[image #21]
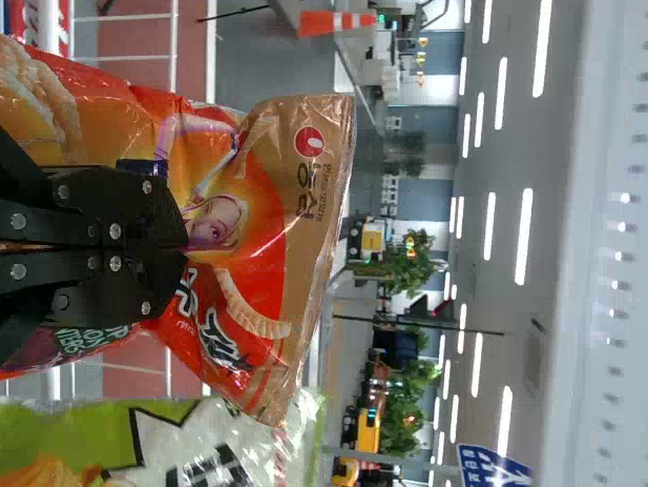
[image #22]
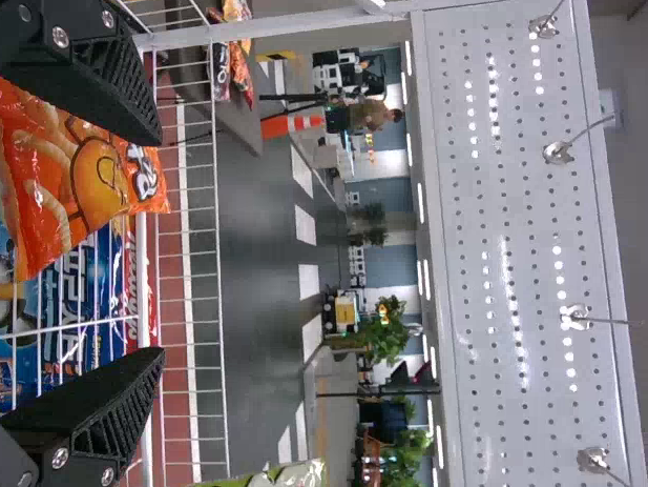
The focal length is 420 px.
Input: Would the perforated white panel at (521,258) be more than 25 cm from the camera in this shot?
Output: Yep
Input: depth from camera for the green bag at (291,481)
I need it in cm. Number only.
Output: 44.4
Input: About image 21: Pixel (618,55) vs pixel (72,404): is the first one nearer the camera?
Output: Yep
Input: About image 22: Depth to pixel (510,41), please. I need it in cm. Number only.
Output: 46.0
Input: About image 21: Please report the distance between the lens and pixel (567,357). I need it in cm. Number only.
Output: 23.5
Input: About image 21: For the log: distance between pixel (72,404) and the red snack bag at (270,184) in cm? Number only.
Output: 20.1
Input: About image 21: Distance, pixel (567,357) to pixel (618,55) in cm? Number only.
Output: 16.8
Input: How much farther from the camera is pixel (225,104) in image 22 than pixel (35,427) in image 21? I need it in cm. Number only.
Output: 111.0
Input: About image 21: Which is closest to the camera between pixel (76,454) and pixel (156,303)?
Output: pixel (156,303)
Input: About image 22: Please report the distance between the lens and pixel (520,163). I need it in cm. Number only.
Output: 45.0
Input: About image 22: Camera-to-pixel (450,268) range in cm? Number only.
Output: 45.4
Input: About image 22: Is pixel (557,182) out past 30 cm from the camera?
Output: Yep
